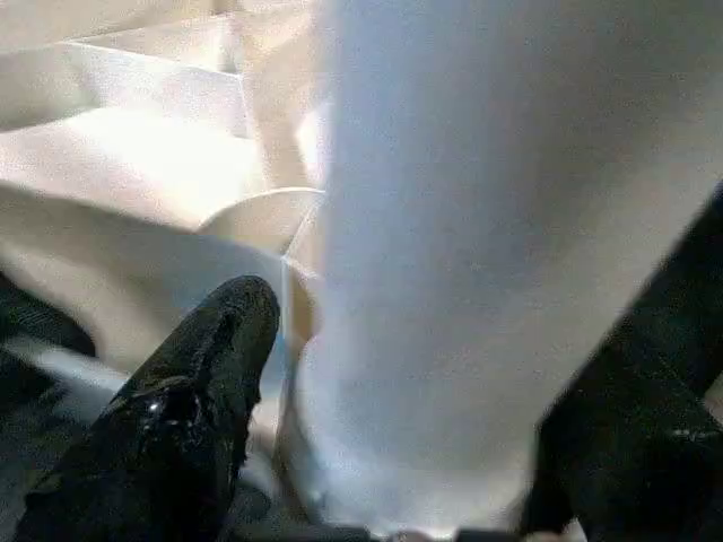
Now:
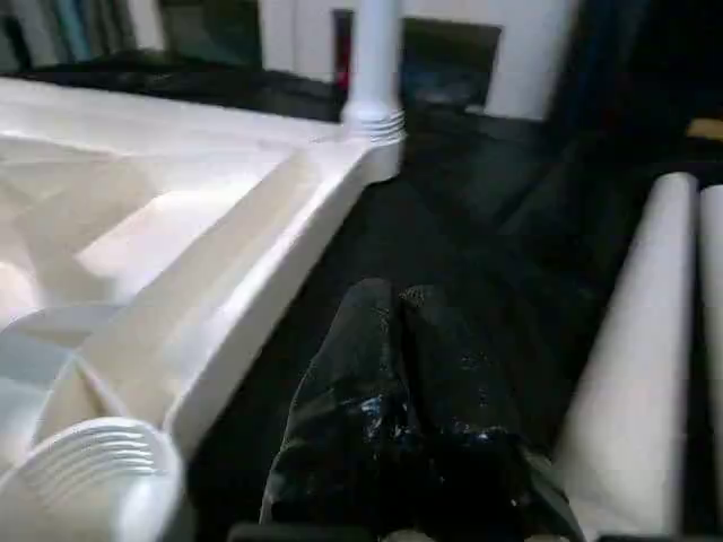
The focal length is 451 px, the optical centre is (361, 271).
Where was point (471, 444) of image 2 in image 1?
on the gripper
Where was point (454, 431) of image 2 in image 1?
on the gripper
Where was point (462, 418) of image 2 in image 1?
on the gripper
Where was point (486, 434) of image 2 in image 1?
on the gripper
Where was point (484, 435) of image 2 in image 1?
on the gripper
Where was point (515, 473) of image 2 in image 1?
on the gripper
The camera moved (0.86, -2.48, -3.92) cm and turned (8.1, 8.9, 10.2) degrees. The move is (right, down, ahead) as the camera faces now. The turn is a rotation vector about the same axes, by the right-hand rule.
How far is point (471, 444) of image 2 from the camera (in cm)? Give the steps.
Same point in image 1: it moves with the camera, so can't triangulate
Estimated depth ≈ 7.8 cm
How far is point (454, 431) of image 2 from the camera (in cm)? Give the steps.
Same point in image 1: it moves with the camera, so can't triangulate
Estimated depth ≈ 8.0 cm
